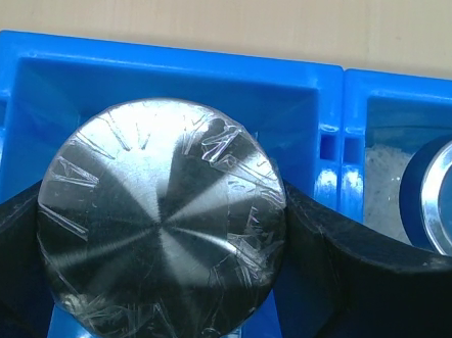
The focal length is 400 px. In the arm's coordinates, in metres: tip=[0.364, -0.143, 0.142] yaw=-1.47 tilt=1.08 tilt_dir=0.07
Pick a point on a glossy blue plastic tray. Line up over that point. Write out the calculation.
Glossy blue plastic tray: pixel (159, 61)
Spot straight below the gripper: (166, 180)
Offset right in the image ≈ -0.003 m
Offset up in the image ≈ 0.052 m
Image right, in the arm's axes = (cos(yaw), sin(yaw)) = (cos(-1.47), sin(-1.47)) = (0.101, -0.995)
Image up, in the arm's axes = (-sin(yaw), cos(yaw)) = (0.995, 0.101)
Move = offset right × image right + offset up × image up = -0.003 × (0.101, -0.995) + 0.052 × (0.995, 0.101) = (0.051, 0.008) m
Goal = tip + move = (0.364, -0.143) + (0.051, 0.008) = (0.415, -0.135) m
Length of the move = √(0.051² + 0.008²) = 0.052 m
Lined up to begin with (within 0.02 m)? 0.052 ≥ 0.02, so no
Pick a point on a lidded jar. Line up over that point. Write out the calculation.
Lidded jar: pixel (162, 228)
Spot straight below the gripper: (166, 180)
Offset right in the image ≈ -0.002 m
Offset up in the image ≈ -0.017 m
Image right, in the arm's axes = (cos(yaw), sin(yaw)) = (cos(-1.47), sin(-1.47)) = (0.101, -0.995)
Image up, in the arm's axes = (-sin(yaw), cos(yaw)) = (0.995, 0.101)
Move = offset right × image right + offset up × image up = -0.002 × (0.101, -0.995) + (-0.017) × (0.995, 0.101) = (-0.017, 0.000) m
Goal = tip + move = (0.364, -0.143) + (-0.017, 0.000) = (0.347, -0.143) m
Length of the move = √((-0.017)² + 0.000²) = 0.017 m
Lined up to begin with (within 0.02 m)? 0.017 < 0.02, so yes
